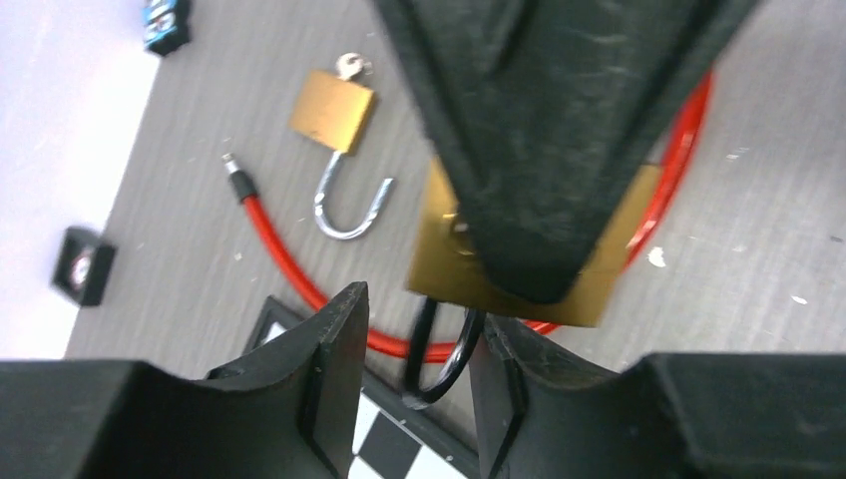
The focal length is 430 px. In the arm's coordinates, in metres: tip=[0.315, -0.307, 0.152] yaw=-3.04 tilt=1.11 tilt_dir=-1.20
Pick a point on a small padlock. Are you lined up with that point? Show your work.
Small padlock: pixel (336, 102)
Spot straight below the gripper: (520, 303)
Offset right in the image ≈ -0.124 m
Offset up in the image ≈ 0.150 m
Image right, in the arm's axes = (cos(yaw), sin(yaw)) = (cos(-3.04), sin(-3.04)) = (-0.995, -0.101)
Image up, in the arm's axes = (-sin(yaw), cos(yaw)) = (0.101, -0.995)
Move = offset right · image right + offset up · image up = -0.124 · (-0.995, -0.101) + 0.150 · (0.101, -0.995) = (0.139, -0.137) m
Goal = tip + move = (0.315, -0.307) + (0.139, -0.137) = (0.454, -0.444) m
Distance to move = √(0.139² + (-0.137)²) = 0.195 m
Lined up (within 0.02 m)? 0.195 ≥ 0.02, so no
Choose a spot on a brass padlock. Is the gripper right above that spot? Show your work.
Brass padlock: pixel (445, 273)
Spot straight below the gripper: (520, 303)
Offset right in the image ≈ 0.042 m (as if seen from straight overhead; perspective puts the point's pixel left of the landing spot)
Offset up in the image ≈ 0.000 m
Image right, in the arm's axes = (cos(yaw), sin(yaw)) = (cos(-3.04), sin(-3.04)) = (-0.995, -0.101)
Image up, in the arm's axes = (-sin(yaw), cos(yaw)) = (0.101, -0.995)
Move = offset right · image right + offset up · image up = 0.042 · (-0.995, -0.101) + 0.000 · (0.101, -0.995) = (-0.042, -0.004) m
Goal = tip + move = (0.315, -0.307) + (-0.042, -0.004) = (0.273, -0.311) m
Distance to move = √((-0.042)² + (-0.004)²) = 0.042 m
Lined up (within 0.02 m)? 0.042 ≥ 0.02, so no
